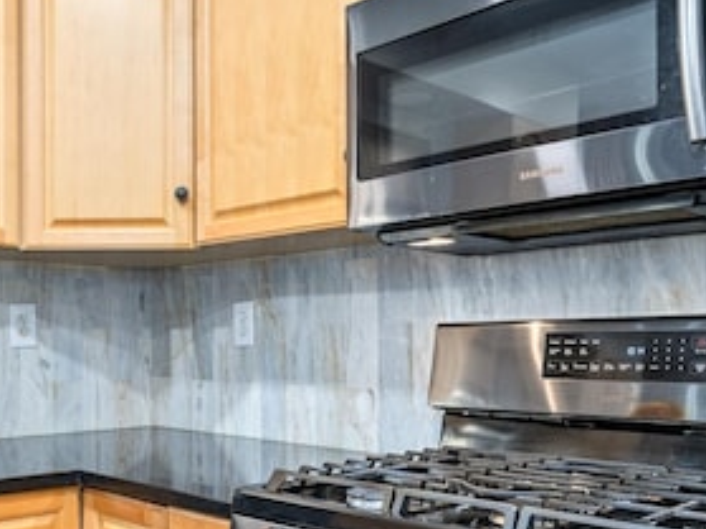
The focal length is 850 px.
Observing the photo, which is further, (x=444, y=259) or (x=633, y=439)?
(x=444, y=259)

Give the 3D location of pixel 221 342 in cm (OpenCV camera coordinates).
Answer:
(-36, 22, 228)

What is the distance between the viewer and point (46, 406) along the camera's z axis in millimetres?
2243

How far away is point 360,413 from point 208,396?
0.56 metres

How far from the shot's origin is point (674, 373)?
4.85 feet

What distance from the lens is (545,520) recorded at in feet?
3.33

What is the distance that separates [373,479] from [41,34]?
1.33 meters

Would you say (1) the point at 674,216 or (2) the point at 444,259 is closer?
(1) the point at 674,216

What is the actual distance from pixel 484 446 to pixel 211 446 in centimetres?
71

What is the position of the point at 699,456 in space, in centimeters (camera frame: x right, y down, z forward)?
(55, 32, 143)

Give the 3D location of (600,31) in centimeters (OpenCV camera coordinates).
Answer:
(34, -32, 129)

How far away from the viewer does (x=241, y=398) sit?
7.27 ft

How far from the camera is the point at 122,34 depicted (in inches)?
77.6

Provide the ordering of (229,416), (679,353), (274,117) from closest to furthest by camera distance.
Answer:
(679,353)
(274,117)
(229,416)

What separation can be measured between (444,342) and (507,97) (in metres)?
0.58

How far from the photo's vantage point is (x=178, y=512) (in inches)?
58.9

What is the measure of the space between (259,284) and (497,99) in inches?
38.5

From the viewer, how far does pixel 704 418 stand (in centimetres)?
142

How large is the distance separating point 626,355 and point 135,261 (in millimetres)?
1317

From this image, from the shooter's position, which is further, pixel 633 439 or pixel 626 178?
pixel 633 439

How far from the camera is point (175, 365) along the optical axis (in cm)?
242

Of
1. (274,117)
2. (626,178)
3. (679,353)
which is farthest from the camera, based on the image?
(274,117)

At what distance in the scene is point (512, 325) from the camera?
5.52 feet
